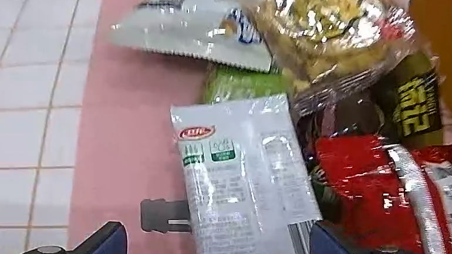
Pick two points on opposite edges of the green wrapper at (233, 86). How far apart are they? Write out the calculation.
True span ≈ 5.1 cm
Edges: (204, 83), (287, 92)
Span in the image = √((287 − 204)² + (92 − 83)²) = 83 px
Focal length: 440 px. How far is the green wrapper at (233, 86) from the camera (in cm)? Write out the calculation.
Distance = focal length × true span / span in the image = 440 × 5.1 / 83 = 27.0 cm
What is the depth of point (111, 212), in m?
0.215
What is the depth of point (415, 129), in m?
0.226
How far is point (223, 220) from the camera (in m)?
0.178
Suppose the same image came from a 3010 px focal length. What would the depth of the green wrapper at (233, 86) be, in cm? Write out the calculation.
Distance = focal length × true span / span in the image = 3010 × 5.1 / 83 = 185.0 cm
